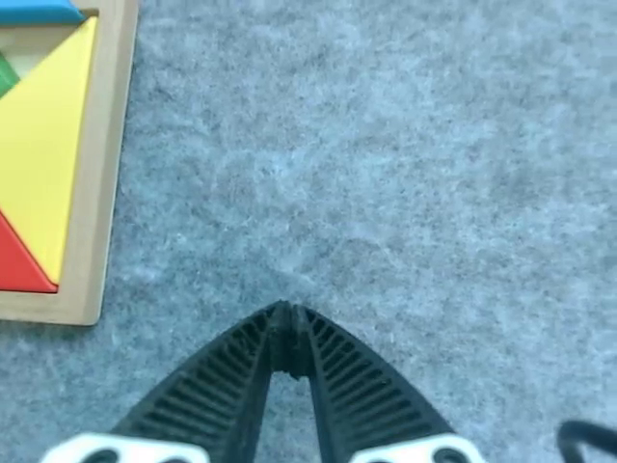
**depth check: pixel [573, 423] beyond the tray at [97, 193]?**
Nope

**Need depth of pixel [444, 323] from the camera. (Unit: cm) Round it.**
About 13 centimetres.

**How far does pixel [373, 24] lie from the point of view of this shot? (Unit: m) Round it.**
Its depth is about 0.15 metres.

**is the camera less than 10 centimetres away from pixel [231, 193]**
Nope

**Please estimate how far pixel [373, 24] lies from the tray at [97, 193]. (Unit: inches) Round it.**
Somewhere around 4 inches.

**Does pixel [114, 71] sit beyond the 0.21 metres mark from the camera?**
Nope

